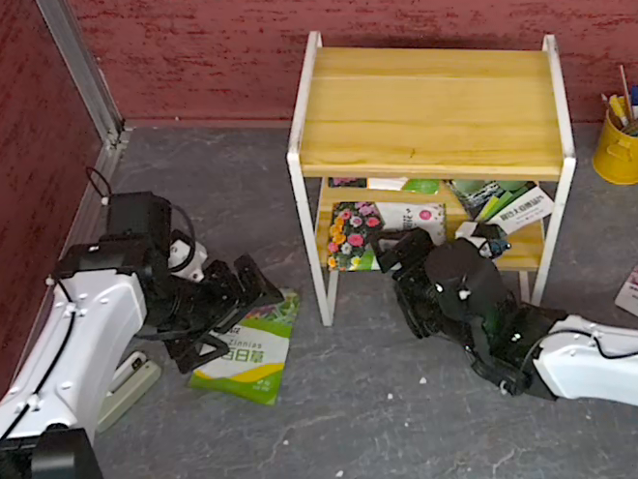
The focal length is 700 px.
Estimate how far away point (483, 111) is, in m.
0.790
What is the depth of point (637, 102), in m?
1.112
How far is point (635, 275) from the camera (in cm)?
103.9
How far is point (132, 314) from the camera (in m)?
0.589
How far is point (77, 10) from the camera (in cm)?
108.8
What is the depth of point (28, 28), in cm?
101.5
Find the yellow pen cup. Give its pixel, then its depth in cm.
(627, 149), 108.8 cm
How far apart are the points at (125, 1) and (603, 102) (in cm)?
75.7
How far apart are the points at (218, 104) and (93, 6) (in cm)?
25.3
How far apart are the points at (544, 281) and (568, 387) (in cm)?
25.0
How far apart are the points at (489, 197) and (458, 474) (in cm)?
34.8
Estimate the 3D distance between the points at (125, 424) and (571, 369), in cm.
59.6
